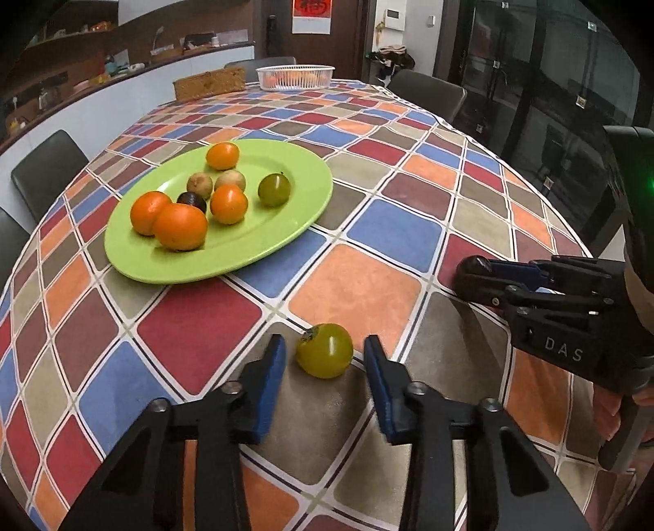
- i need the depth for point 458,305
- 0.155 m
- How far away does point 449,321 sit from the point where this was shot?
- 0.147 m
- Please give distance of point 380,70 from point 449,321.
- 2.225 m
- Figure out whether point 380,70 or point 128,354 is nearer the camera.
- point 128,354
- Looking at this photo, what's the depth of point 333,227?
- 0.197 m
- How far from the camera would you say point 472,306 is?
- 0.155 m
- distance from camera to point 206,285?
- 0.156 m
